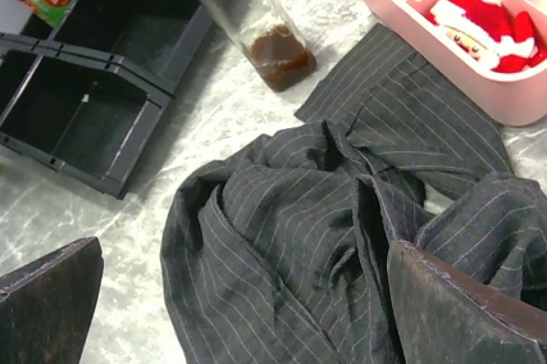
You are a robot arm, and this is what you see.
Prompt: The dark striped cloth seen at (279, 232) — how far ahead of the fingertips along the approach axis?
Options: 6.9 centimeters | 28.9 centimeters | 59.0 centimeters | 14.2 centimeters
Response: 14.2 centimeters

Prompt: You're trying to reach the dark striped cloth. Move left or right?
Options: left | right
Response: right

